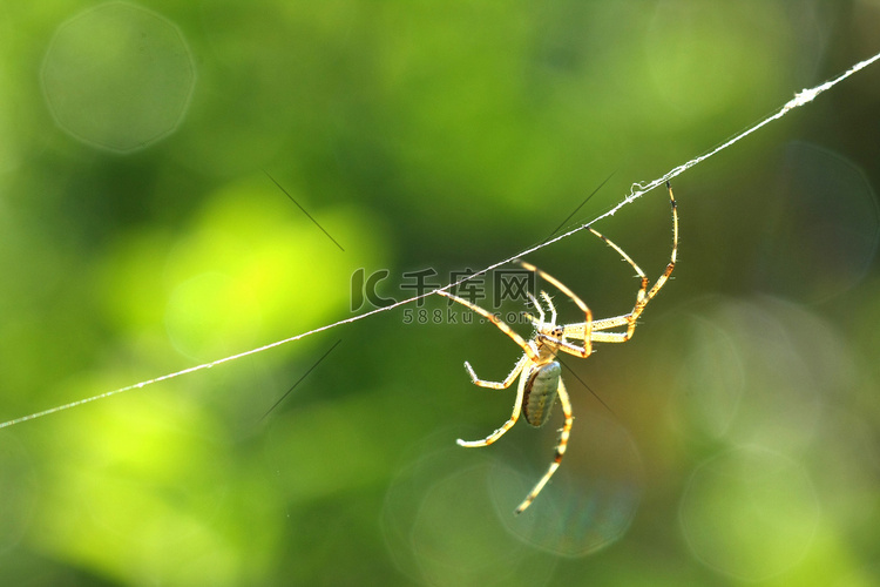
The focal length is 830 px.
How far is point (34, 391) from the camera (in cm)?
8.2
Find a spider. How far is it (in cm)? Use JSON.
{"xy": [555, 342], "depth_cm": 8.0}
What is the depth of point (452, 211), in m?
0.10
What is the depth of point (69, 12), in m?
0.09
